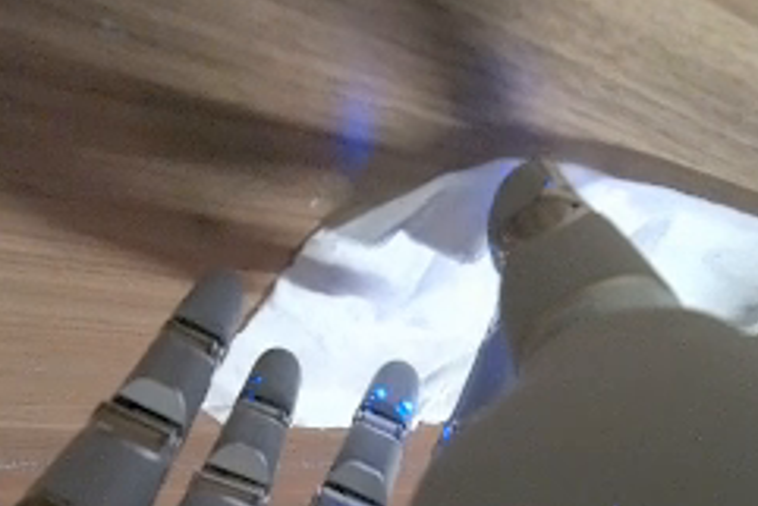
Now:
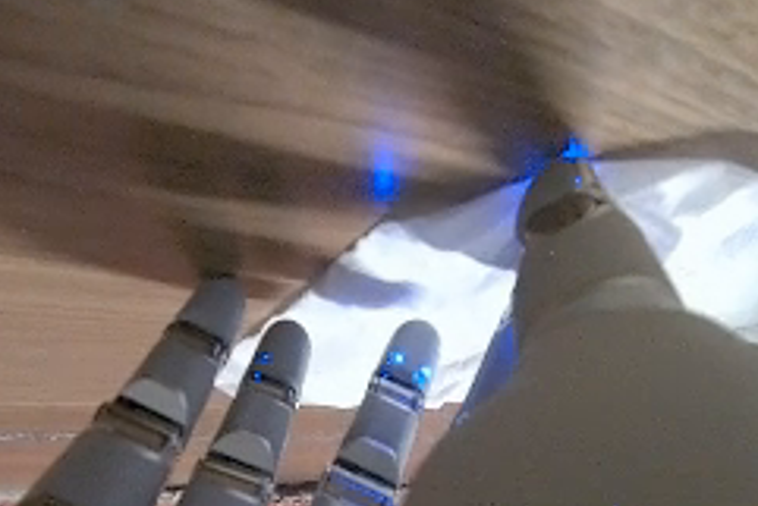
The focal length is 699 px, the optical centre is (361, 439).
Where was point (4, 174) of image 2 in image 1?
[24, 186]
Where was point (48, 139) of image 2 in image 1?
[63, 153]
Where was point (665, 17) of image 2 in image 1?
[560, 42]
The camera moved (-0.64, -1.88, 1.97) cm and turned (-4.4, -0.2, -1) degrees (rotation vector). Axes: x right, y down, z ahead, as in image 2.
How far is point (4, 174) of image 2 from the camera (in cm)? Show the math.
Same point in image 1: (24, 186)
Lens distortion: small, but non-square pixels can throw off triangulation
Depth ≈ 12.7 cm
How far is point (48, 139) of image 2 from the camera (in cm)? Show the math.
Same point in image 1: (63, 153)
Lens distortion: small, but non-square pixels can throw off triangulation
Depth ≈ 11.8 cm
